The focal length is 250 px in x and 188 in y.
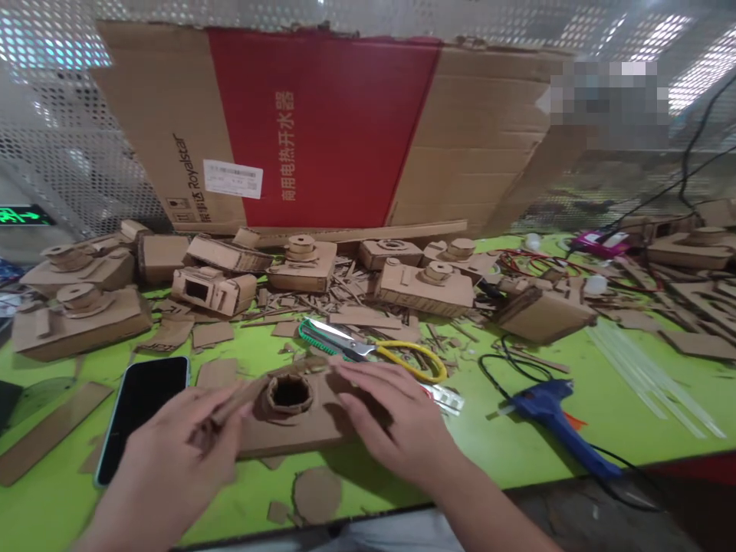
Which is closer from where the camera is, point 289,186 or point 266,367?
point 266,367

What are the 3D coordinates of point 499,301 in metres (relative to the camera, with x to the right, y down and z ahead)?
(0.257, 0.067, 0.562)

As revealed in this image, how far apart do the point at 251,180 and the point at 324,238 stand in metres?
0.202

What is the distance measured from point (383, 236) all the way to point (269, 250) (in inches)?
10.21

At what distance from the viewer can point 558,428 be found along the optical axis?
13.57 inches

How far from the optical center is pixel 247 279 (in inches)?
14.49

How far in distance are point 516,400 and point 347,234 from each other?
44.5cm

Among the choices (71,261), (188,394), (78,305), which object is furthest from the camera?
(71,261)

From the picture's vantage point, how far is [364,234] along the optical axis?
0.549 metres

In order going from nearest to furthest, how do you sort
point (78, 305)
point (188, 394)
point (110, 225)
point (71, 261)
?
point (188, 394) < point (78, 305) < point (71, 261) < point (110, 225)

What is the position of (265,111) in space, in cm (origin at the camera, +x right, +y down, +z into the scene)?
(-15.1, -32.1, 34.7)

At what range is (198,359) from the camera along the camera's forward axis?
1.046ft

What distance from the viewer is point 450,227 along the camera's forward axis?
0.601 meters

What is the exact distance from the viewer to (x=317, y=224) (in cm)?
52.6

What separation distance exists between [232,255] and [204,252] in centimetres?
5.2

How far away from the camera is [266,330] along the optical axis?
38.4 centimetres

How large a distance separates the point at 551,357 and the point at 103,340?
69.6 cm

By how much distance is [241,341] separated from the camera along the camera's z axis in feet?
1.172

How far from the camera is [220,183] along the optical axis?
40.8 centimetres

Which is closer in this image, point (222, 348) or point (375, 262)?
point (222, 348)

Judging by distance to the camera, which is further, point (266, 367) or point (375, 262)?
point (375, 262)

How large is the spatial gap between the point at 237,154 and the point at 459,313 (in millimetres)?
515

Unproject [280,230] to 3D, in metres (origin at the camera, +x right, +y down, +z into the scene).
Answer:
(-0.188, -0.132, 0.512)
